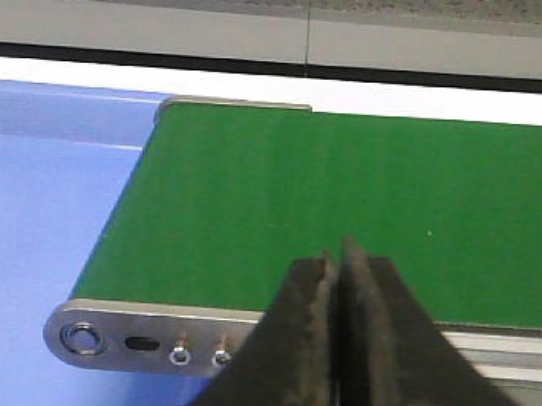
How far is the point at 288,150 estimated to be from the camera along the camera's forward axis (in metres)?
0.35

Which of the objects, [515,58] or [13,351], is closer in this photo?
[13,351]

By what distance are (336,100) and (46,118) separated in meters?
0.19

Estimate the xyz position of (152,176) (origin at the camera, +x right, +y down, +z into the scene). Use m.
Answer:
(-0.051, -0.012, 0.331)

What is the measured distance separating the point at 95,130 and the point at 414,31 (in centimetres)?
24.1

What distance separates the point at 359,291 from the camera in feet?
0.36

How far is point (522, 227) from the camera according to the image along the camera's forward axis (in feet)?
1.00

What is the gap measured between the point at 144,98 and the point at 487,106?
24.0cm

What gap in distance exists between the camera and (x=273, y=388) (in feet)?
0.27

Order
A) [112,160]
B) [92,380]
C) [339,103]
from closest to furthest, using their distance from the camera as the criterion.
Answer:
[92,380] → [112,160] → [339,103]

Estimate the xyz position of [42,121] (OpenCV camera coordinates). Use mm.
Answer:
(-141, -51, 477)

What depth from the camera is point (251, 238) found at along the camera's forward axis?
29.8 centimetres

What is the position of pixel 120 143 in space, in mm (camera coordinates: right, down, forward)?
(-93, -38, 476)

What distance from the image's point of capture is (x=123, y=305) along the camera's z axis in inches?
10.44

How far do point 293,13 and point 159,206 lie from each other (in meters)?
0.28

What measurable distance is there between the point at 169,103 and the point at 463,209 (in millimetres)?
158

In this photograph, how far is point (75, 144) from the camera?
478 millimetres

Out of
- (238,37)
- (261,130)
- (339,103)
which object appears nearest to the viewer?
(261,130)

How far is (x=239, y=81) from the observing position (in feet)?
1.83

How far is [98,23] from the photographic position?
57.4cm

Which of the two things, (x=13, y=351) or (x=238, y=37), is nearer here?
(x=13, y=351)

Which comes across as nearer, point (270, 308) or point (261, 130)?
point (270, 308)

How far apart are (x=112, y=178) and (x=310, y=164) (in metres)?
0.15
